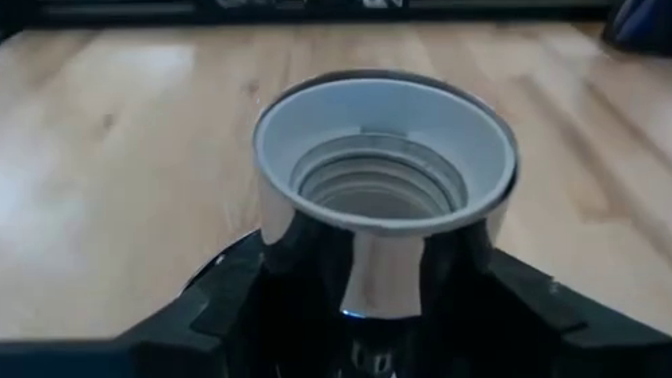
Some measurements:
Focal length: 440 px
| camera depth of the spot at (62, 225) | 0.246 m |
| range to the spot at (39, 268) | 0.222 m |
| nearest pick (the spot at (192, 314), the spot at (457, 133)) | the spot at (192, 314) |
